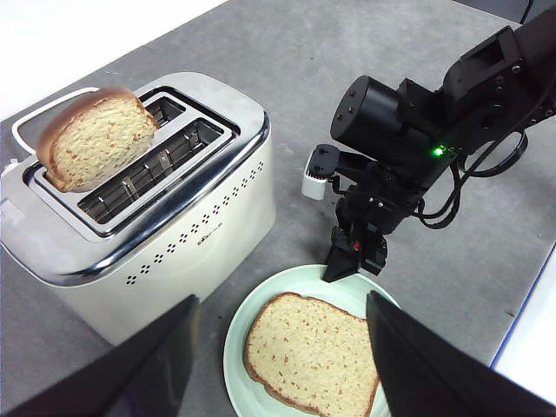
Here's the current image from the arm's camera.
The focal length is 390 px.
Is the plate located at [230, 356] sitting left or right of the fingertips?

Left

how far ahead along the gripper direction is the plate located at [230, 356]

0.239 metres

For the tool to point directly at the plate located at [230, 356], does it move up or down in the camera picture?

Down

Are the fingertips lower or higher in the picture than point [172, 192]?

Lower

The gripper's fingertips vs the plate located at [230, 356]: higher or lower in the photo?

Higher

